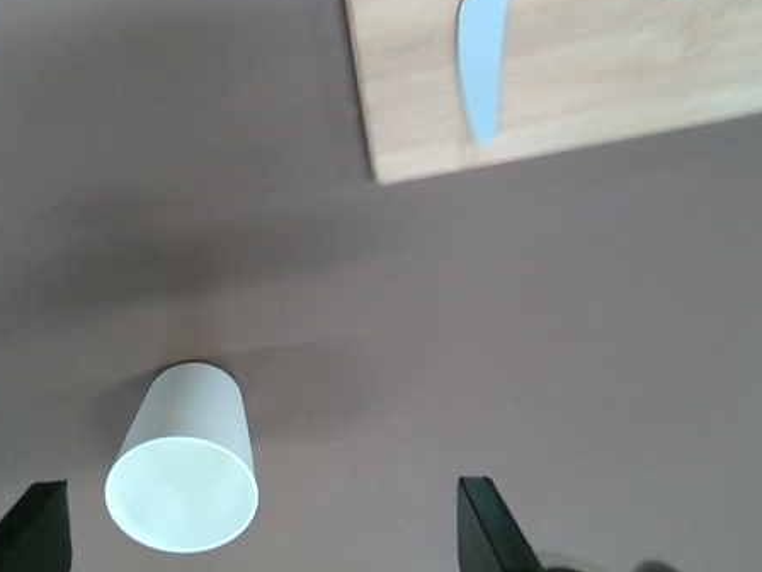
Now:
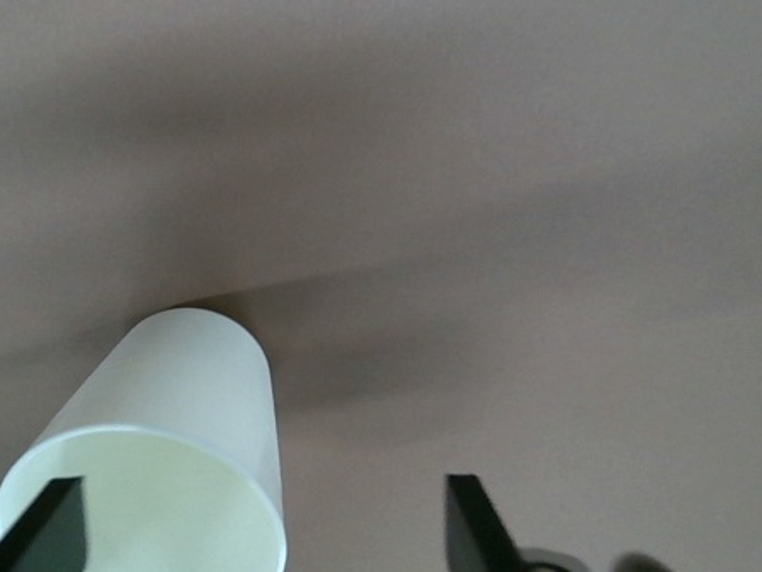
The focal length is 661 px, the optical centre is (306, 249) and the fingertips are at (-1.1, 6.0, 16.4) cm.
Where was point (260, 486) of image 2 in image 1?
[243, 462]
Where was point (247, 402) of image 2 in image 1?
[232, 416]
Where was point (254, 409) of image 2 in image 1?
[237, 425]
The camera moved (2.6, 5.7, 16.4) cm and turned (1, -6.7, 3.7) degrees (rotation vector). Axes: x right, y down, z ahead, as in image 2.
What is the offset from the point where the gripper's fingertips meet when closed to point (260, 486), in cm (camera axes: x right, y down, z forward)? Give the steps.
Same point in image 1: (243, 462)
Lens distortion: small
With the camera's turn undone = (243, 462) rotated by (-1, 6.7, -3.7) degrees = (335, 475)
Shift in x = 335 - 260 = 75 px
Pixels from centre = 335 - 306 = 29 px
Depth = (focal length * move right - pixels from centre * move ahead) / shift = (661 * 2.6 - 29 * 16.4) / 75 = (1718.6 - 475.6) / 75 = 1243 / 75 = 16.6 cm
Right of the camera = (x - centre x) * depth / focal length = (260 - 306) * 16.6 / 661 = -1.2 cm
Down from the camera = (y - centre y) * depth / focal length = (486 - 249) * 16.6 / 661 = 6.0 cm
From the fingertips = (right, down, depth) - fingertips = (-1.2, 6.0, 16.6) - (-1.1, 6.0, 16.4) = (-0.1, 0.0, 0.2) cm
Between the fingers? yes
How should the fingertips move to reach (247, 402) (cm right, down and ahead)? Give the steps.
Same point in image 1: (232, 416)
Lens distortion: small
With the camera's turn undone = (232, 416) rotated by (-1, 6.7, -3.7) degrees = (321, 429)
Shift in x = 321 - 247 = 74 px
Pixels from centre = 321 - 306 = 15 px
Depth = (focal length * move right - pixels from centre * move ahead) / shift = (661 * 2.6 - 15 * 16.4) / 74 = (1718.6 - 246) / 74 = 1472.6 / 74 = 19.9 cm
Right of the camera = (x - centre x) * depth / focal length = (247 - 306) * 19.9 / 661 = -1.8 cm
Down from the camera = (y - centre y) * depth / focal length = (402 - 249) * 19.9 / 661 = 4.6 cm
From the fingertips = (right, down, depth) - fingertips = (-1.8, 4.6, 19.9) - (-1.1, 6.0, 16.4) = (-0.7, -1.4, 3.5) cm
Between the fingers? no
